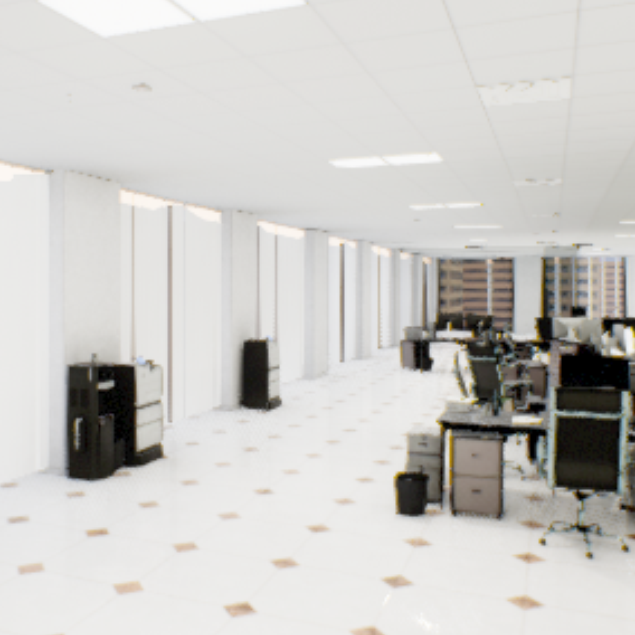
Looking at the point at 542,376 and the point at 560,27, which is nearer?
the point at 560,27

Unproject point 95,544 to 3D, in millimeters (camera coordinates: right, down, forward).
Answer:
(-1619, 1627, 5089)

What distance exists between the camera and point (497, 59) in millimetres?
3668

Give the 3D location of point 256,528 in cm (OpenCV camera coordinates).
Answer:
(-50, 161, 555)

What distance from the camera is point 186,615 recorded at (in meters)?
4.06

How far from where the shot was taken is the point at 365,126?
5.13 metres

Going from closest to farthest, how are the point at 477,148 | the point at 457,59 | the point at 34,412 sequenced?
the point at 457,59 → the point at 477,148 → the point at 34,412

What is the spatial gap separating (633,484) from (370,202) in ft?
15.4

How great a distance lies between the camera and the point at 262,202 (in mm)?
9661

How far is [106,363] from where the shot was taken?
6.89 m

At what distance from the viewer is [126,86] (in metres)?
3.93

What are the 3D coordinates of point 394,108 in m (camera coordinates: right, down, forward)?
(0.48, -1.35, 4.63)

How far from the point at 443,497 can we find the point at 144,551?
278cm

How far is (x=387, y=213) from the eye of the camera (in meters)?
11.4

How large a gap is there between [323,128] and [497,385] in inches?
184

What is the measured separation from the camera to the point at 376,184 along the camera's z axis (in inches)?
319

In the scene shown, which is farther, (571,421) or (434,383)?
(434,383)

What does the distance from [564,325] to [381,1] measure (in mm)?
12815

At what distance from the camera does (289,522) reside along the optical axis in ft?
18.8

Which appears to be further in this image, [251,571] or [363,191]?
[363,191]

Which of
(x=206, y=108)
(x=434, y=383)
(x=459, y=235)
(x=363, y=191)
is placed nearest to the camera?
(x=206, y=108)

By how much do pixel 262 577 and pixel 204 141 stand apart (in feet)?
10.6

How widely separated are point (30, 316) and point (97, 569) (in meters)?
3.19
